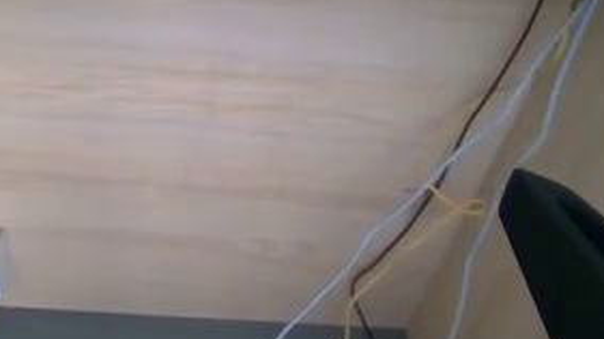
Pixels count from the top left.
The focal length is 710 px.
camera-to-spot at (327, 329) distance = 50.5 inches
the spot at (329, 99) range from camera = 38.4 inches
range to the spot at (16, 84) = 35.3 inches
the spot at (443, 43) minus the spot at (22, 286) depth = -8.6 inches
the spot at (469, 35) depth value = 36.8 inches
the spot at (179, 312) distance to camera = 48.9 inches
